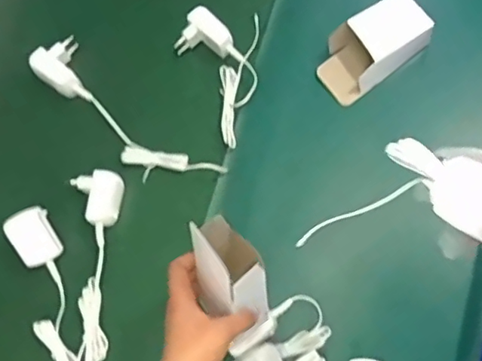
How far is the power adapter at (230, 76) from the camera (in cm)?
69.4
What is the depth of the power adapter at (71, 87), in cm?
67.5
